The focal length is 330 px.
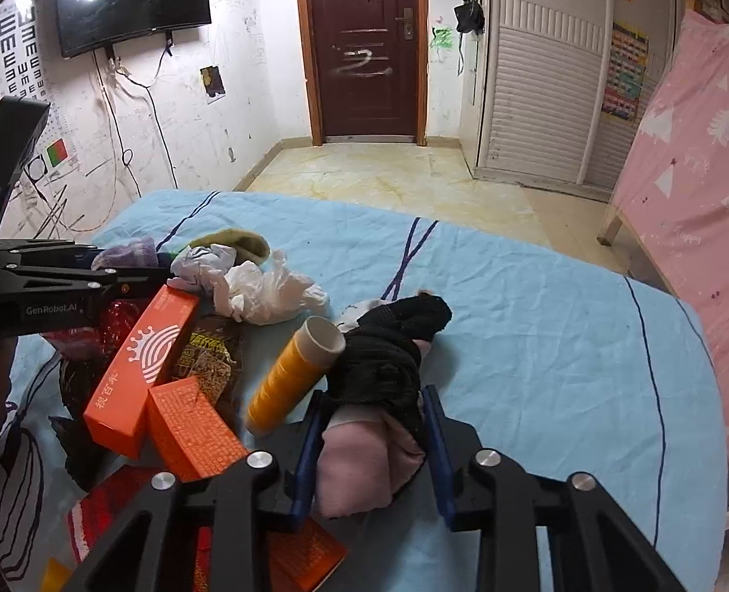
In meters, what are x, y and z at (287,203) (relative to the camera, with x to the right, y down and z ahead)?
(-0.065, -0.078, 0.260)

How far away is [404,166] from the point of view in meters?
2.066

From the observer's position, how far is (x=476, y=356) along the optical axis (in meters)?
0.151

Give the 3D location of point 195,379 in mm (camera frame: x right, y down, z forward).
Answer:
(-69, 33, 116)

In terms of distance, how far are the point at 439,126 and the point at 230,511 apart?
2.688 meters

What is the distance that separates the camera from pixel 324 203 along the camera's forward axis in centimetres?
25.4

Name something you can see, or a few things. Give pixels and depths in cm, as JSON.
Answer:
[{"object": "black-and-pink sock", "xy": [375, 407], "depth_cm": 9.7}, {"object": "blue sheet", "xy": [529, 328], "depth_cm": 16.1}]

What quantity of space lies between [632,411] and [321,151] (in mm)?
2563

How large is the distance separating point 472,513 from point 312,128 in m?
2.724

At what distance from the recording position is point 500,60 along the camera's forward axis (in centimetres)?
133.8

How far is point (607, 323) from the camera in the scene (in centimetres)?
15.8

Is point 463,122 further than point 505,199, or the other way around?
point 463,122

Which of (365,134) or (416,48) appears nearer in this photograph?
(416,48)

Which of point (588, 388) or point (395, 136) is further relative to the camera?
point (395, 136)

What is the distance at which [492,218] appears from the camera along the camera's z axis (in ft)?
5.256

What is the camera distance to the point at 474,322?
166 millimetres

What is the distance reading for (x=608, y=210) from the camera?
4.445ft

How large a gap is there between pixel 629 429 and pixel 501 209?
5.798 feet
